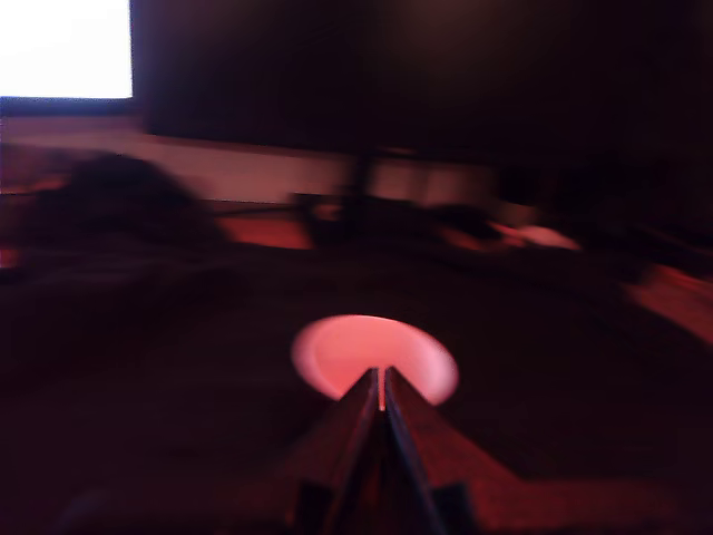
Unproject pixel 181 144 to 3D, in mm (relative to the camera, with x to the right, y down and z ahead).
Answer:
(-225, -161, 636)

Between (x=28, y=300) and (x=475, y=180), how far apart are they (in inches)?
23.14

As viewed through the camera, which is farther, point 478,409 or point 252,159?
point 252,159

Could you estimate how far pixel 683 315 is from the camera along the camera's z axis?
55.6cm

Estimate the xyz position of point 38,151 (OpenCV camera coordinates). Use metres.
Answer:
(-0.386, -0.146, 0.607)

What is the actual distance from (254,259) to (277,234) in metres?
0.091

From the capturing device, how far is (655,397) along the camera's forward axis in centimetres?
40.5

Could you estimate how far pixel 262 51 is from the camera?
1.712 feet

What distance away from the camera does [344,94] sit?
55.7cm

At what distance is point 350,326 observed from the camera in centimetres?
30.1

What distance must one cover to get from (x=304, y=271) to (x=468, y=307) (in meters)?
0.162

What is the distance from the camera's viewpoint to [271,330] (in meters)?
0.404

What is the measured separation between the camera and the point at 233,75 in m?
0.522

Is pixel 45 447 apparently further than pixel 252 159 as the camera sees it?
No

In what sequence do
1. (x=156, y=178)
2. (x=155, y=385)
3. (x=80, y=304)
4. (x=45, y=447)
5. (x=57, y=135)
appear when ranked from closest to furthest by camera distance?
1. (x=45, y=447)
2. (x=155, y=385)
3. (x=80, y=304)
4. (x=156, y=178)
5. (x=57, y=135)

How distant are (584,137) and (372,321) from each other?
492mm

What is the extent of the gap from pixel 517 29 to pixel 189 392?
0.519 meters

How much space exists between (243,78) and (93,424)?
1.223 feet

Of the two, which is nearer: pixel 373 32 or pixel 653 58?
pixel 373 32

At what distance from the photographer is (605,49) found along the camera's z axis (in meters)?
0.608

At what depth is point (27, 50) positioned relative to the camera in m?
0.546

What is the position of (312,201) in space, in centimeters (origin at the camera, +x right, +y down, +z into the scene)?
(-6.2, -9.3, 65.8)

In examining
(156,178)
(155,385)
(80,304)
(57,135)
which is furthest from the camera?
(57,135)
